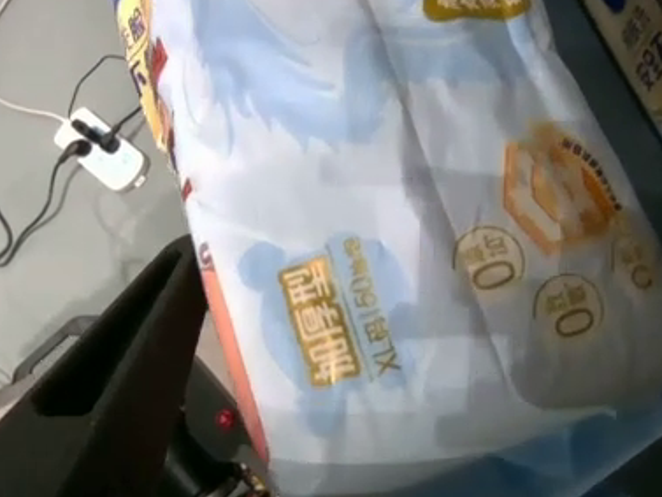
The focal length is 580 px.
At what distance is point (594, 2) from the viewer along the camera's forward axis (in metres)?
0.185

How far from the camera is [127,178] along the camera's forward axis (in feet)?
4.195

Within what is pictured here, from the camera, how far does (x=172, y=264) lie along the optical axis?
4.54 inches

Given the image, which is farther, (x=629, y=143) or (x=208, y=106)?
(x=629, y=143)

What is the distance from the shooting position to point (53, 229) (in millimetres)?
1298

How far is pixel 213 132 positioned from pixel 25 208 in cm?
137.6

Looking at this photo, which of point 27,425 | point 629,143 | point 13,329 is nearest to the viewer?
point 27,425

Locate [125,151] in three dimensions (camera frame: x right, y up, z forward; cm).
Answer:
(-43.4, 20.5, 128.4)

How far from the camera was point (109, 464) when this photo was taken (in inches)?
3.26

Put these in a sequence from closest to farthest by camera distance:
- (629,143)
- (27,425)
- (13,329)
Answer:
(27,425) < (629,143) < (13,329)

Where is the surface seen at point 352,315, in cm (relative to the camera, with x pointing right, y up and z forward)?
(0.3, -1.0, 8.4)

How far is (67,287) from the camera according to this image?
128.0 centimetres

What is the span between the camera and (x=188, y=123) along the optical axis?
0.318 ft

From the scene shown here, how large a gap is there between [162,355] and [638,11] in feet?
0.513

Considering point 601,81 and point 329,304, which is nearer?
point 329,304

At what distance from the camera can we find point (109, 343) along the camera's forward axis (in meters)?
0.098

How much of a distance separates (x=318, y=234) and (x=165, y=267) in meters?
0.041

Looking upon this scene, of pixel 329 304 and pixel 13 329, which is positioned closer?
pixel 329 304

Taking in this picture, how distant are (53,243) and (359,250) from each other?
4.418 feet

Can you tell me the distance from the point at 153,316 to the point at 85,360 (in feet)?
0.042

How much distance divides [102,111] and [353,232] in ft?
4.426

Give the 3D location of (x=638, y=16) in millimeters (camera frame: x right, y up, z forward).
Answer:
(89, 67, 159)

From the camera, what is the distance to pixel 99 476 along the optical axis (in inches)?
3.15
